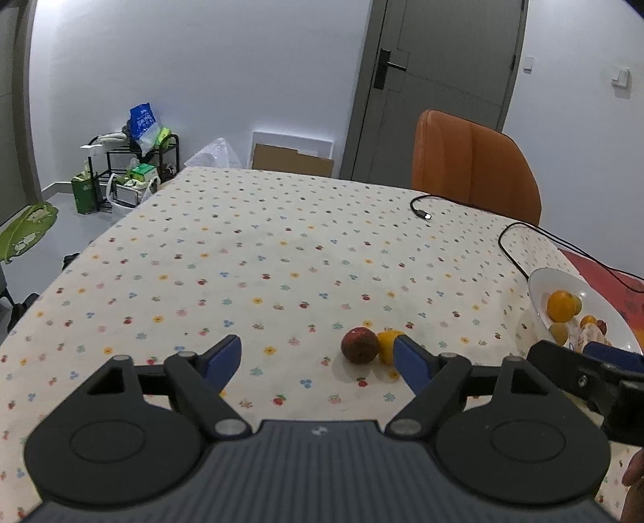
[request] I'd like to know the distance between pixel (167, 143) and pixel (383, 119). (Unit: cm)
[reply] about 124.8 centimetres
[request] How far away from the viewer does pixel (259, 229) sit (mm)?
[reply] about 327 millimetres
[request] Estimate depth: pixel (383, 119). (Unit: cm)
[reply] about 147.5 centimetres
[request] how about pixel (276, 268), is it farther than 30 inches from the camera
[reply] no
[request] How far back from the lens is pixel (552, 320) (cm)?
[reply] about 26.4 centimetres
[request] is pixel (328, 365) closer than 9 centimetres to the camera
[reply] no
